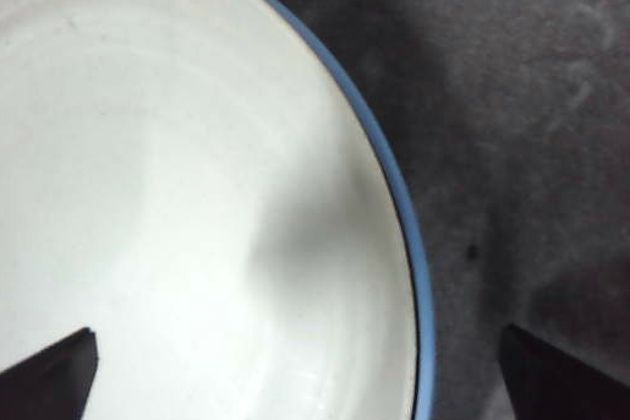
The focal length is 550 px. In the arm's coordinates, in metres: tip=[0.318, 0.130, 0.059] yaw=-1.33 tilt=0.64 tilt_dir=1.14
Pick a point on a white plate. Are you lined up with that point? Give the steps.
White plate: at (130, 227)
Spot straight below the gripper: (333, 331)
Gap right in the picture ~ -0.070 m
Gap up in the picture ~ 0.024 m
Picture right, in the arm's axes = (cos(yaw), sin(yaw)) = (cos(-1.33), sin(-1.33)) = (0.238, -0.971)
Picture up, in the arm's axes = (-sin(yaw), cos(yaw)) = (0.971, 0.238)
Move = gap right * picture right + gap up * picture up = -0.070 * (0.238, -0.971) + 0.024 * (0.971, 0.238) = (0.007, 0.074) m
New position = tip + move = (0.318, 0.130) + (0.007, 0.074) = (0.325, 0.204) m
Length of the move = sqrt(0.007**2 + 0.074**2) = 0.074 m
Lined up (within 0.02 m)? 0.074 >= 0.02, so no
